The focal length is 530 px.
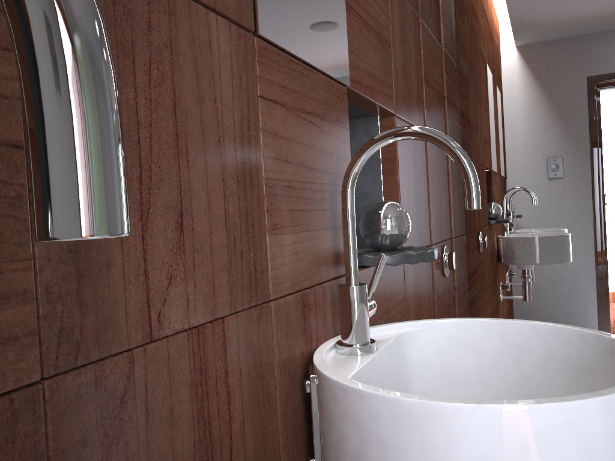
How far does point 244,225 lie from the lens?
0.59m

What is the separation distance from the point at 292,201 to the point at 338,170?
182 millimetres

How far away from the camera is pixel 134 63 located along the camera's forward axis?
443mm

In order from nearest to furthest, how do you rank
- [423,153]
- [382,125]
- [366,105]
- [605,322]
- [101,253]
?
1. [101,253]
2. [366,105]
3. [382,125]
4. [423,153]
5. [605,322]

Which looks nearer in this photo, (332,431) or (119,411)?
(119,411)

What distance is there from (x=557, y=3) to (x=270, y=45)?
64.5 inches

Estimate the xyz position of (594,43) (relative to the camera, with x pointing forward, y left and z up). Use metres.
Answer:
(1.85, -0.99, 0.65)

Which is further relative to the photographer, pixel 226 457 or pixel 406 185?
pixel 406 185

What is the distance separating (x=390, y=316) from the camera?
1.10 meters

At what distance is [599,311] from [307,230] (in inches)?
61.3

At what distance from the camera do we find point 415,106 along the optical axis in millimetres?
1399

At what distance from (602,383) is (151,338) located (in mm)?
620

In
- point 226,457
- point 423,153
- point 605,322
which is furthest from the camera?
point 605,322

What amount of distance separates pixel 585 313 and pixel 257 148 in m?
1.70

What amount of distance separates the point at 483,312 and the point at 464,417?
163 centimetres

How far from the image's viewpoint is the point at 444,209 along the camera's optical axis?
1.69m

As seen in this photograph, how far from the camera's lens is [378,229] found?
1011mm

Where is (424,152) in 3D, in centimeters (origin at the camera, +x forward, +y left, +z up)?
(148, -33, 22)

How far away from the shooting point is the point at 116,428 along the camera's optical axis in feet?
1.34

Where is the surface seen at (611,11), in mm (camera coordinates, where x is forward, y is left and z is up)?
(1821, -1040, 750)

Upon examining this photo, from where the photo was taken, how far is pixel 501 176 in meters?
1.99

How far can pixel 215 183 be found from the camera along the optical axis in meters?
0.54
